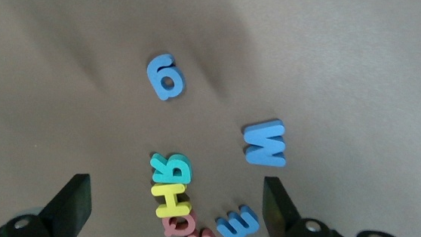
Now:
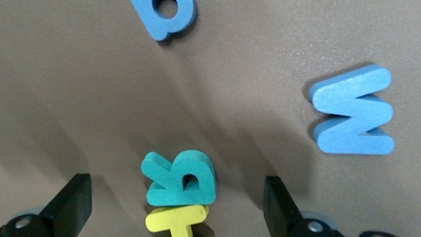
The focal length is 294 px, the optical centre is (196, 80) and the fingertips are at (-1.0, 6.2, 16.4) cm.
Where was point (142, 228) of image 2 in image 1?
[149, 193]
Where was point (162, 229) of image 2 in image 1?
[160, 194]
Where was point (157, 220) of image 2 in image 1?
[157, 190]
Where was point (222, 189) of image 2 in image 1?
[194, 176]
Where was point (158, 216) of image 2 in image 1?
[158, 188]
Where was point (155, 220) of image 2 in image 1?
[156, 189]
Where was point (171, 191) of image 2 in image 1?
[166, 175]
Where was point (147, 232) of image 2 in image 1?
[151, 196]
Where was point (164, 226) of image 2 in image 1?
[161, 193]
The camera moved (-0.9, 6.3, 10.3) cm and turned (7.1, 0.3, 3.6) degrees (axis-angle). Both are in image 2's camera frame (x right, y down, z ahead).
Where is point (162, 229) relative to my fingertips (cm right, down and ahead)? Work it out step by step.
Same point in image 1: (160, 194)
Lens distortion: small, but there's too little parallax to triangulate reliably
Estimated depth ≈ 14.5 cm
Right of the camera = (x − centre x) × depth / focal length = (162 − 196) × 14.5 / 294 = -1.7 cm
Down from the camera = (y − centre y) × depth / focal length = (229 − 80) × 14.5 / 294 = 7.3 cm
From the fingertips = (right, down, depth) − fingertips = (-1.7, 7.3, 14.5) − (-1.0, 6.2, 16.4) = (-0.7, 1.1, -1.9) cm
Between the fingers? maybe
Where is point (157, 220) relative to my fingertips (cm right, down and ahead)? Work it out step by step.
Same point in image 1: (157, 190)
Lens distortion: small
With the camera's turn undone = (157, 190) rotated by (-7.1, -0.3, -3.6) degrees = (162, 236)
Parallax in y = 236 − 220 = 16 px
Pixels from centre = 236 − 80 = 156 px
Depth = (focal length × move down − pixels from centre × move ahead) / parallax = (294 × 6.3 − 156 × 10.3) / 16 = (1852.2 − 1606.8) / 16 = 245.4 / 16 = 15.3 cm
Right of the camera = (x − centre x) × depth / focal length = (157 − 196) × 15.3 / 294 = -2.0 cm
Down from the camera = (y − centre y) × depth / focal length = (220 − 80) × 15.3 / 294 = 7.3 cm
From the fingertips = (right, down, depth) − fingertips = (-2.0, 7.3, 15.3) − (-1.0, 6.2, 16.4) = (-1.0, 1.1, -1.1) cm
Between the fingers? yes
